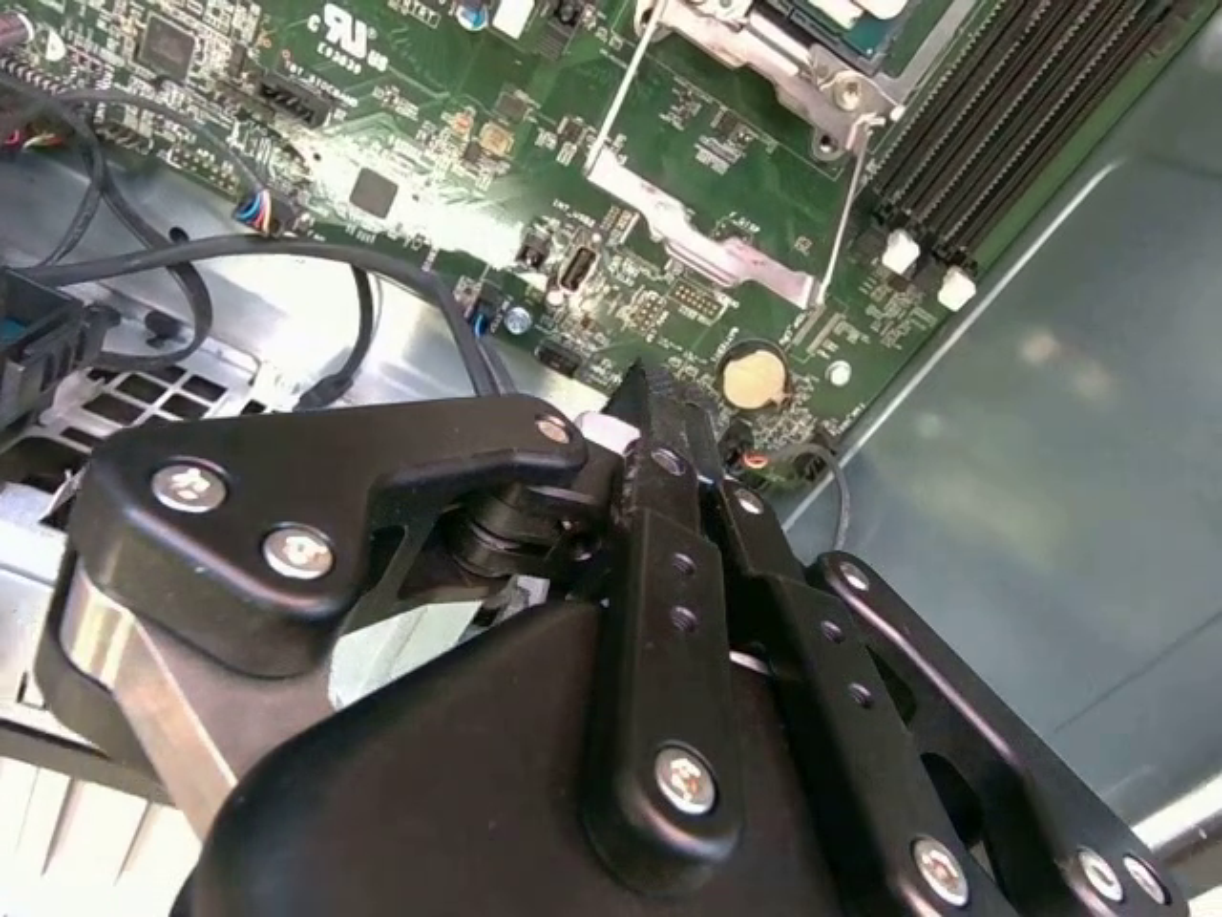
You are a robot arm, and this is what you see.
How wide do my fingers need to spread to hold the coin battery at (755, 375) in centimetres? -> 2.1 centimetres
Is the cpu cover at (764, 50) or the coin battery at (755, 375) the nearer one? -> The cpu cover
